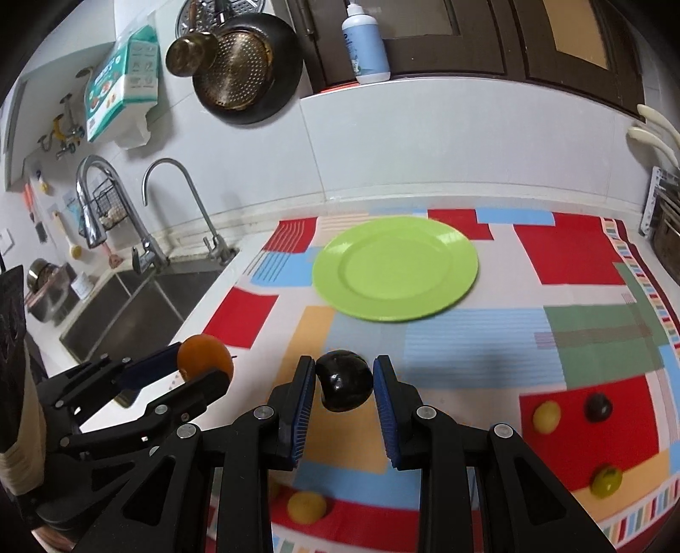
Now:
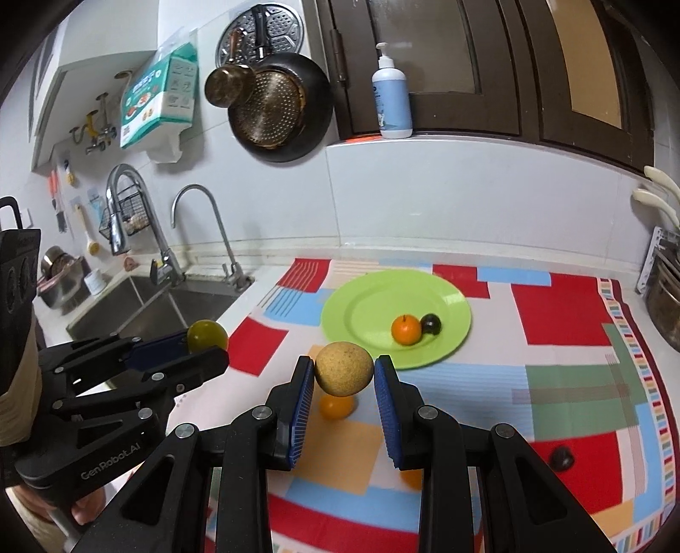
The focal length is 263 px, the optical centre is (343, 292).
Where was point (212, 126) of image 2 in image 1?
[178, 100]
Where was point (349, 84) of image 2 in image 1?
[318, 36]
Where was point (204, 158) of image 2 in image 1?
[174, 134]
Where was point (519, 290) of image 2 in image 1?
[523, 231]
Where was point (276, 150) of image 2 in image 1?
[247, 110]
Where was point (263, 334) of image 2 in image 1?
[252, 302]
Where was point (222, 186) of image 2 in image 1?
[195, 159]
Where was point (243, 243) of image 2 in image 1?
[223, 215]
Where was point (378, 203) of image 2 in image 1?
[362, 150]
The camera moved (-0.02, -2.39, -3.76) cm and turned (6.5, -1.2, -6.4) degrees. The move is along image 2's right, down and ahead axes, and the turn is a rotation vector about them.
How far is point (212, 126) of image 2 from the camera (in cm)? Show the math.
In image 1: (178, 100)
Lens distortion: too large to triangulate
Estimated depth: about 44.6 cm
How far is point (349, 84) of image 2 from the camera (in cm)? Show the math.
In image 1: (318, 36)
Lens distortion: too large to triangulate
Estimated depth: about 38.8 cm
